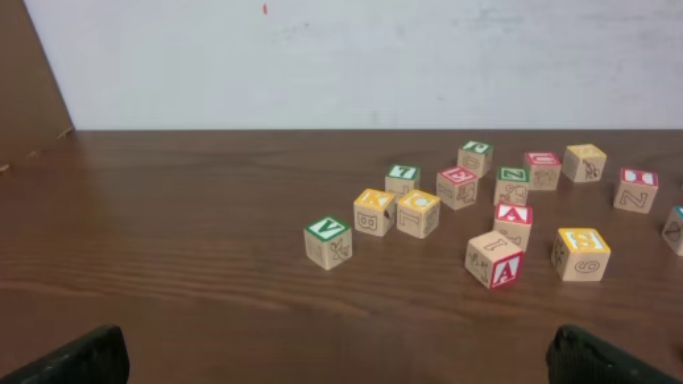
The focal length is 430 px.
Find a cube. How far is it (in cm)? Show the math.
Position in the image: (493, 255)
Opposite edges: (471, 239), (516, 279)
Size in pixels = √((516 − 471)² + (279 − 239)²) = 60 px
Actual size ≈ 4.8 cm
Distance from the camera = focal length × actual size / size in pixels = 430 × 4.8 / 60 = 34.4 cm
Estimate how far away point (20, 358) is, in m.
0.306
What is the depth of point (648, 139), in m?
0.535
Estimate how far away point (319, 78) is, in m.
0.595
